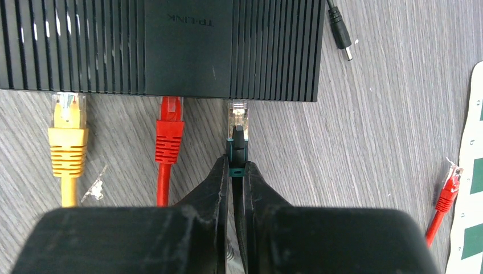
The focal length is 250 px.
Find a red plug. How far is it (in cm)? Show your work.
Location: (170, 125)
Edge pixels: (155, 151), (178, 152)
Apparent size = sqrt((178 - 155)**2 + (152 - 151)**2) = 23 px
Physical size ~ 1.1 cm
Distance = focal length * physical size / apparent size = 250 * 1.1 / 23 = 12.0 cm
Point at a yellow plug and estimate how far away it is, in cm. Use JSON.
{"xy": [68, 132], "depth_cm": 10.8}
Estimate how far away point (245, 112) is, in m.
0.131
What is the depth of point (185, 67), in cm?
11.0
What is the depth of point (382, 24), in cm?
17.6
